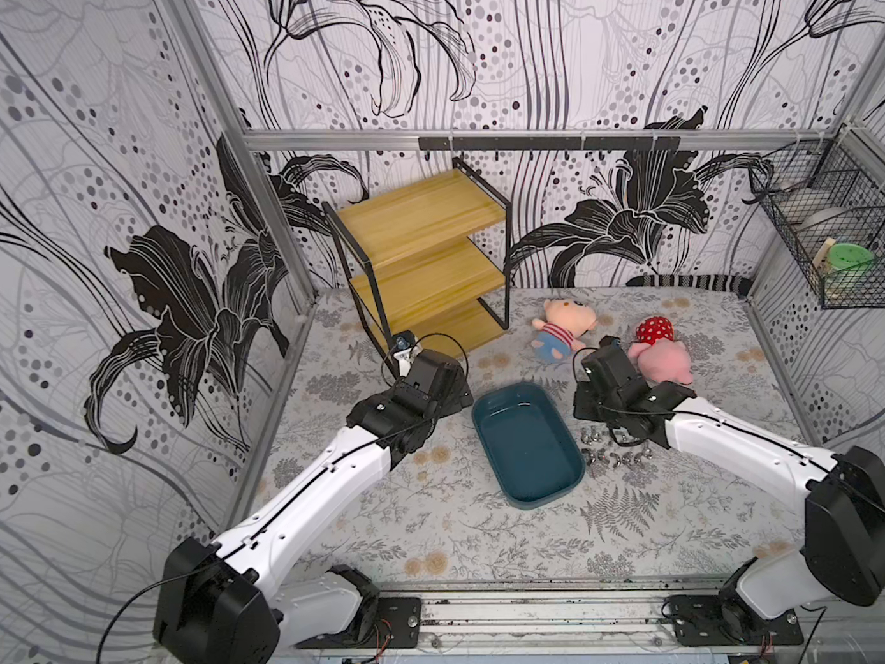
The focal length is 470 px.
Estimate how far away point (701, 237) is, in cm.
115.9
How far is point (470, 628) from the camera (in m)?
0.759
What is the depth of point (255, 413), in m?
1.026
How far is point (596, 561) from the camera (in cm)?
81.6
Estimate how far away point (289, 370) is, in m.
1.130
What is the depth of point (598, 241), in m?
1.163
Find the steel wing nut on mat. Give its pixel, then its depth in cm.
(592, 437), 96.2 cm
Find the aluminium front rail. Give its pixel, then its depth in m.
(574, 621), 0.763 m
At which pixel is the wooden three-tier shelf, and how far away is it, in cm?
(430, 256), 108.4 cm
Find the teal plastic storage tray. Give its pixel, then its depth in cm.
(535, 462), 92.8 cm
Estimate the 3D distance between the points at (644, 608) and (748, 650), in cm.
17.1
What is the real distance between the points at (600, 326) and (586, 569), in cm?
56.0
